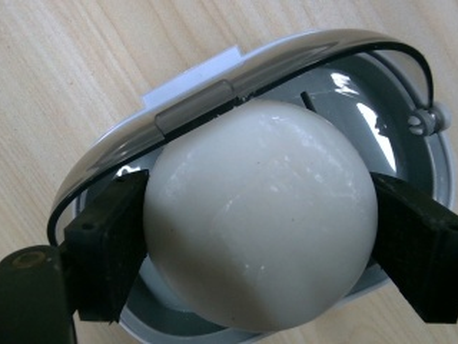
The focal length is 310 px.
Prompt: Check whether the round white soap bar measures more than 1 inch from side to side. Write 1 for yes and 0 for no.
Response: 1

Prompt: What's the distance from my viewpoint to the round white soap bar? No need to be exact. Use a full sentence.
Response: The photo places the round white soap bar at a depth of 3 inches.

